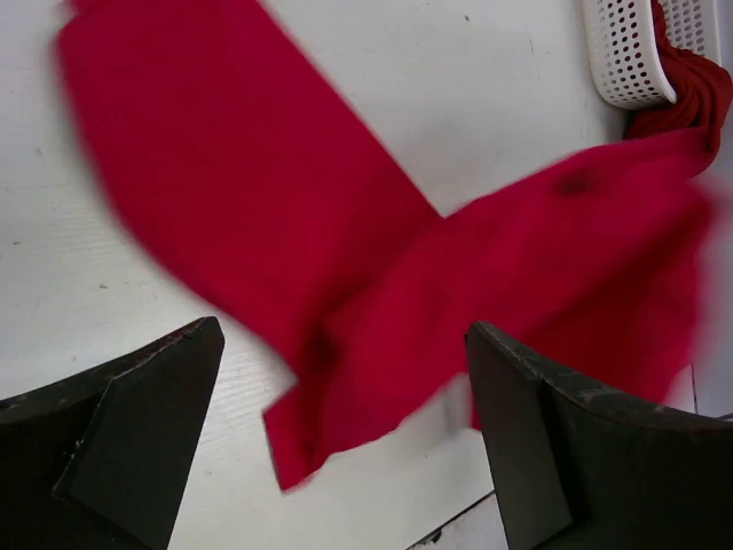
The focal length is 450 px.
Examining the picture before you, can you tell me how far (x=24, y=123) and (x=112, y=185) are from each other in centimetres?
5.1

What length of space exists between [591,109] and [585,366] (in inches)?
16.46

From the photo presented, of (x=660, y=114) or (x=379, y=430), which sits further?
(x=660, y=114)

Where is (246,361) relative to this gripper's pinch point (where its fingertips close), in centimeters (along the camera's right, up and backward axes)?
(-7.1, -4.0, -16.0)

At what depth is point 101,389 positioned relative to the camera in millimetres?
88

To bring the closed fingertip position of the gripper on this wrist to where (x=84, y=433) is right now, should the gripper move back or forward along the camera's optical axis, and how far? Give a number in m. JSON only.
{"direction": "back", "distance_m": 0.071}

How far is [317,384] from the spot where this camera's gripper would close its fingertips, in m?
0.195

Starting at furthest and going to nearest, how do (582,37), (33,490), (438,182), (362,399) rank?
(582,37) > (438,182) > (362,399) > (33,490)

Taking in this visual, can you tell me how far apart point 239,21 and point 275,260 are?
0.168 m

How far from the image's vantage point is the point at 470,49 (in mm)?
457

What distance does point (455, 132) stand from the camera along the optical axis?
17.30 inches

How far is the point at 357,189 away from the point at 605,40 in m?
0.439

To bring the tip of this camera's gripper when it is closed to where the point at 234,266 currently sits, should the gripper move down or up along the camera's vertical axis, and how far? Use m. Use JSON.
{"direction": "up", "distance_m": 0.026}

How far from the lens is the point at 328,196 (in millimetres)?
346

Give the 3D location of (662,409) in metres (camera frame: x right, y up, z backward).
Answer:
(0.052, -0.022, -0.076)

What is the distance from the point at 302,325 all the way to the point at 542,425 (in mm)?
255

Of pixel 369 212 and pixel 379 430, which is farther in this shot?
pixel 369 212

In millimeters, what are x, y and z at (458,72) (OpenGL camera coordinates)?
(100, 206, -445)

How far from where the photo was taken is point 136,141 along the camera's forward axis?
271 millimetres

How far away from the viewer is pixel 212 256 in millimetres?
297

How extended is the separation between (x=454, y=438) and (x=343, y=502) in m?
0.129

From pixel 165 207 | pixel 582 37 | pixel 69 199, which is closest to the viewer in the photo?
pixel 69 199

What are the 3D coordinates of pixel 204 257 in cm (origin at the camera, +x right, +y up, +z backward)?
(-10.0, 1.4, -29.4)

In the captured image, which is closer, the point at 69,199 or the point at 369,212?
the point at 69,199

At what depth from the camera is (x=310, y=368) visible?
0.334 metres

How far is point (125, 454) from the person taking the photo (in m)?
0.092

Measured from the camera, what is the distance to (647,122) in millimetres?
591
